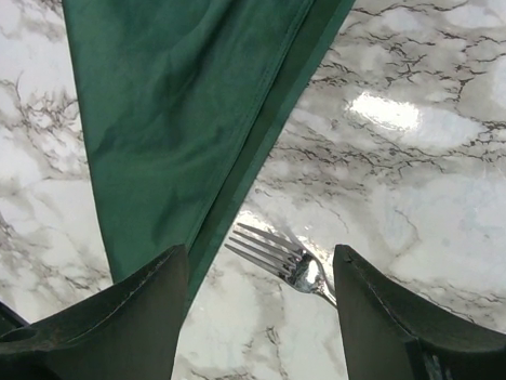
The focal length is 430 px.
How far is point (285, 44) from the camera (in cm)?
28.2
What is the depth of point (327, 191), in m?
0.277
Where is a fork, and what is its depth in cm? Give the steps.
Position in the image: (279, 257)
Endpoints: (279, 277), (298, 245)
Span in the image = sqrt((298 - 279)^2 + (277 - 245)^2) = 37 px
Physical span: about 2.6 cm
Depth = focal length * physical span / span in the image = 430 * 2.6 / 37 = 30.2 cm
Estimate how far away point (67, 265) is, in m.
0.383
